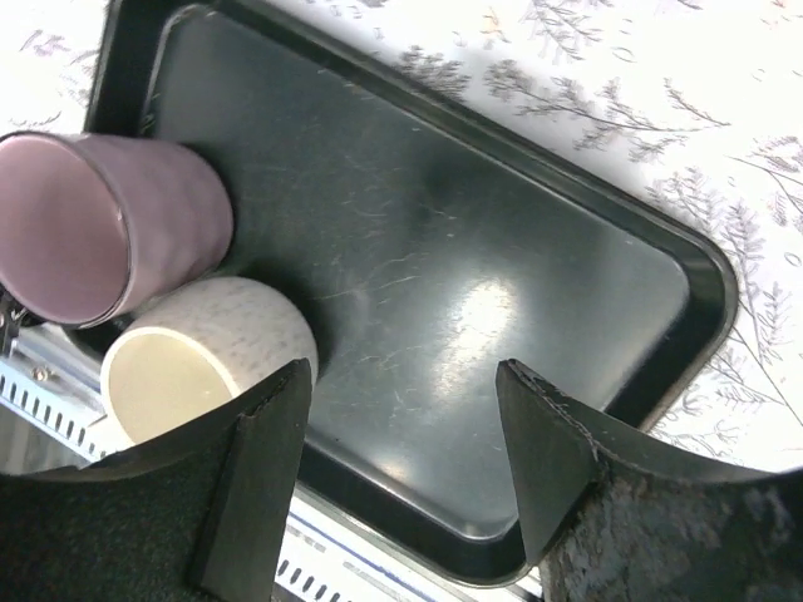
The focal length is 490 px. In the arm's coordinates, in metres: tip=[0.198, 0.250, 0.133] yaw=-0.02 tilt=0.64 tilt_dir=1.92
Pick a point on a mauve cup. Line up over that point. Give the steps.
Mauve cup: pixel (70, 222)
Where the gripper would land: (466, 278)
Error right in the picture ≈ -0.212 m
Error up in the picture ≈ 0.031 m
Picture right, in the arm's axes = (cos(yaw), sin(yaw)) = (cos(-0.02), sin(-0.02)) = (1.000, -0.020)
Picture up, in the arm's axes = (-sin(yaw), cos(yaw)) = (0.020, 1.000)
Move = error right × picture right + error up × picture up = -0.212 × (1.000, -0.020) + 0.031 × (0.020, 1.000) = (-0.211, 0.035) m
New position = tip + move = (0.198, 0.250) + (-0.211, 0.035) = (-0.013, 0.285) m
Distance to move = √((-0.211)² + 0.035²) = 0.214 m
Lined up before moving (within 0.02 m)? 0.214 ≥ 0.02, so no
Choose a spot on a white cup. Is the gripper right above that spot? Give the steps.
White cup: pixel (216, 337)
Where the gripper would land: (466, 278)
Error right in the picture ≈ -0.101 m
Error up in the picture ≈ -0.016 m
Picture right, in the arm's axes = (cos(yaw), sin(yaw)) = (cos(-0.02), sin(-0.02)) = (1.000, -0.020)
Picture up, in the arm's axes = (-sin(yaw), cos(yaw)) = (0.020, 1.000)
Move = error right × picture right + error up × picture up = -0.101 × (1.000, -0.020) + (-0.016) × (0.020, 1.000) = (-0.101, -0.014) m
New position = tip + move = (0.198, 0.250) + (-0.101, -0.014) = (0.097, 0.236) m
Distance to move = √((-0.101)² + (-0.014)²) = 0.102 m
Lined up (within 0.02 m)? 0.102 ≥ 0.02, so no
